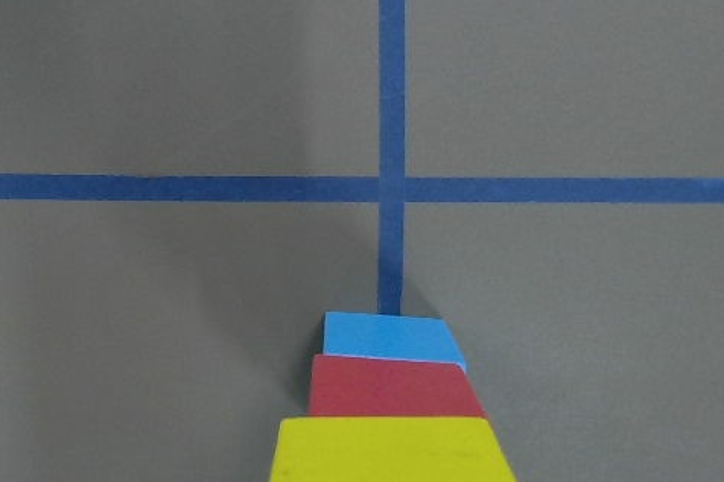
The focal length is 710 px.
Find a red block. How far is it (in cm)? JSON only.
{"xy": [350, 385], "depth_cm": 21.4}
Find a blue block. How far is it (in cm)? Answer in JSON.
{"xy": [353, 335], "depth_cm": 25.6}
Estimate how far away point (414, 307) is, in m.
0.28
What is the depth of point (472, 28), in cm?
26.8
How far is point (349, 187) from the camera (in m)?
0.28
